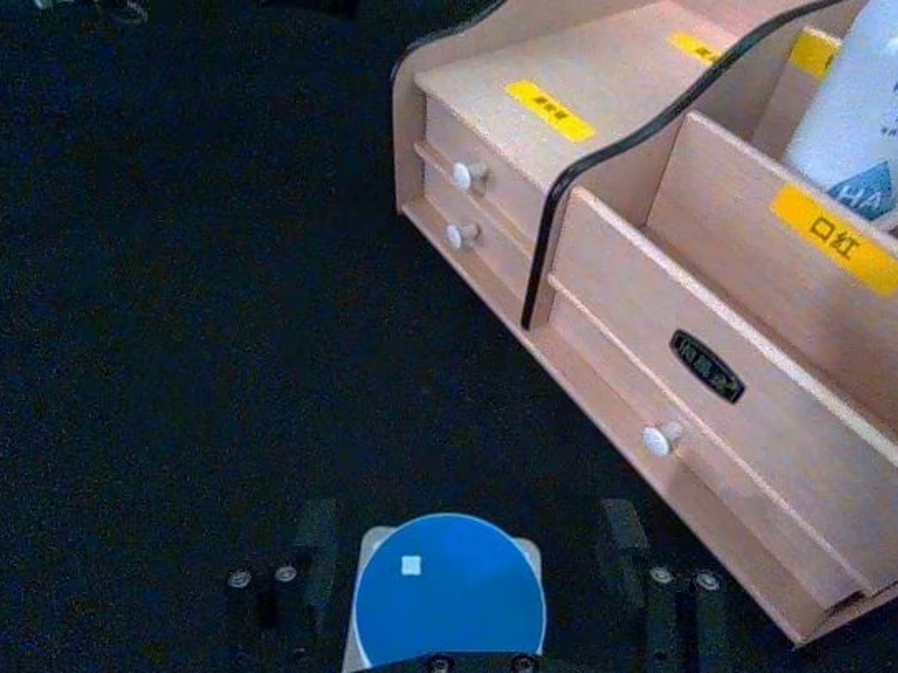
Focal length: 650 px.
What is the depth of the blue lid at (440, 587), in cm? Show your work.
Real size ≈ 5.1 cm
Edge pixels: (356, 594), (538, 579)
Size in pixels = √((538 − 356)² + (594 − 579)²) = 183 px
Distance = focal length × real size ÷ size in pixels = 650 × 5.1 ÷ 183 = 18.1 cm
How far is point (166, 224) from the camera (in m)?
0.35
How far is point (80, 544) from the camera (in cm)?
24.1
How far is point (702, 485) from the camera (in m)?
0.26
